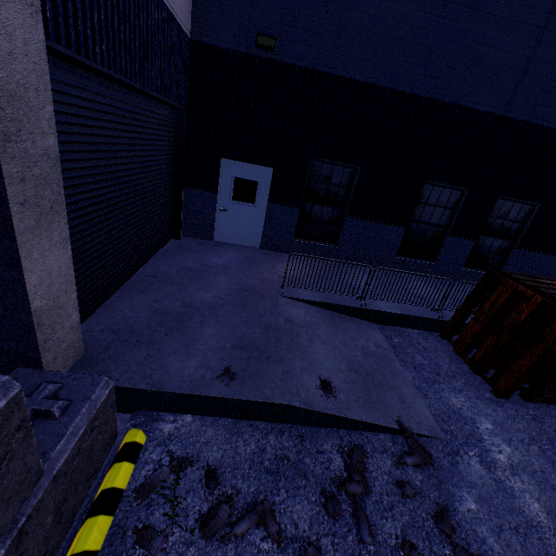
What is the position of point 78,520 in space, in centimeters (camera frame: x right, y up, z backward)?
(-186, -226, -259)

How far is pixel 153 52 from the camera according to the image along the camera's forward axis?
4.91 m

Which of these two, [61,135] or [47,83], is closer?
[47,83]

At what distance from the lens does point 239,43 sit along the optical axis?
682 centimetres

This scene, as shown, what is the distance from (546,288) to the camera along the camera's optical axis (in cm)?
550

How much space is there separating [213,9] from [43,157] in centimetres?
655

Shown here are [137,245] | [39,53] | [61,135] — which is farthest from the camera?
[137,245]

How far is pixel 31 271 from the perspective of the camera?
2.67 m

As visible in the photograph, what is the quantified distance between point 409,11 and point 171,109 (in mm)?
6235

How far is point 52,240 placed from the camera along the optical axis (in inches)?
113

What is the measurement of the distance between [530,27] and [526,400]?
28.9 ft

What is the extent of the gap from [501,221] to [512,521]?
8831mm

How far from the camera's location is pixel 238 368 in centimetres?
409

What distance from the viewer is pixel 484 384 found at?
5.47 m

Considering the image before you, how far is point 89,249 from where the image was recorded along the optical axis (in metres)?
4.24

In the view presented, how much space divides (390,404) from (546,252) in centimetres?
942

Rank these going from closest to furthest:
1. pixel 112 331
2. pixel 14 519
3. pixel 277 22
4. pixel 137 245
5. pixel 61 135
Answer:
pixel 14 519, pixel 61 135, pixel 112 331, pixel 137 245, pixel 277 22

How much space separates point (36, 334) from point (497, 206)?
11.6 meters

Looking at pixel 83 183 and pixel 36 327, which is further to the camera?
pixel 83 183

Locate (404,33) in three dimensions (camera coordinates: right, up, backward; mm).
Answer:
(3117, 6031, -6855)

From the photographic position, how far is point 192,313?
16.8 feet

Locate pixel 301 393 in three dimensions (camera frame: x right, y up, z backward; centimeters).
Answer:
(34, -164, -393)

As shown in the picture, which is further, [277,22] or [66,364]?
[277,22]
